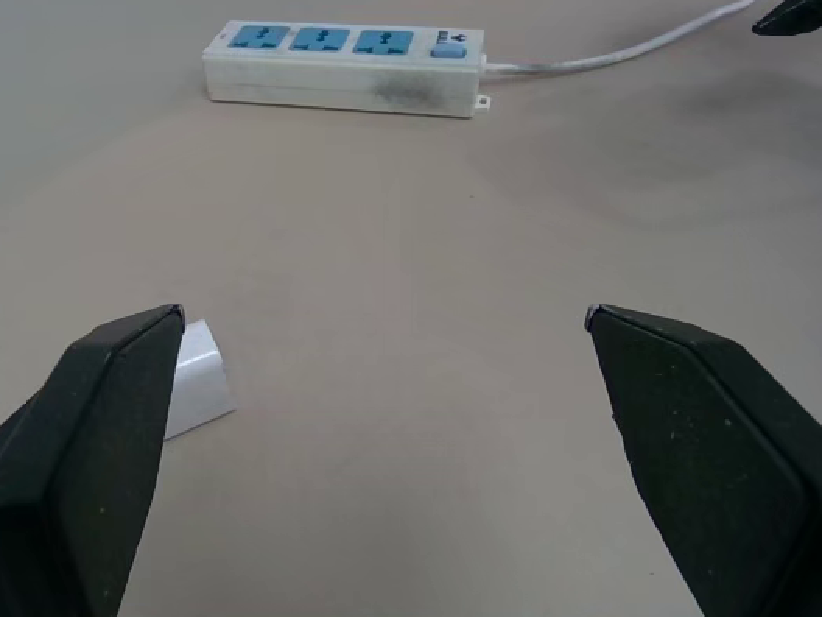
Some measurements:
### real length of the power strip? Report lengths in inches. Round it.
6

